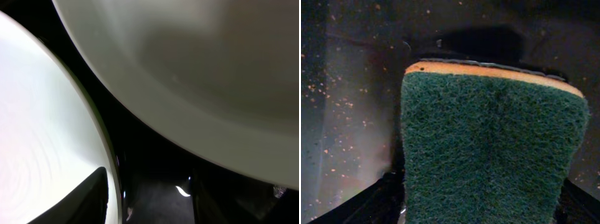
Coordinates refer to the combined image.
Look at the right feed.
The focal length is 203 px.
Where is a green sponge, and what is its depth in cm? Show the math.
Position in the image: (490, 149)
Edges: (402, 141), (581, 141)
Size in pixels = 581 - 402 = 179 px
Actual size ~ 6.0 cm
Distance from the camera = focal length * actual size / size in pixels = 203 * 6.0 / 179 = 6.8 cm
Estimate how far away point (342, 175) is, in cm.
9.0
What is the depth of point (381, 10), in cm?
7.2
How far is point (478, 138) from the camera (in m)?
0.07
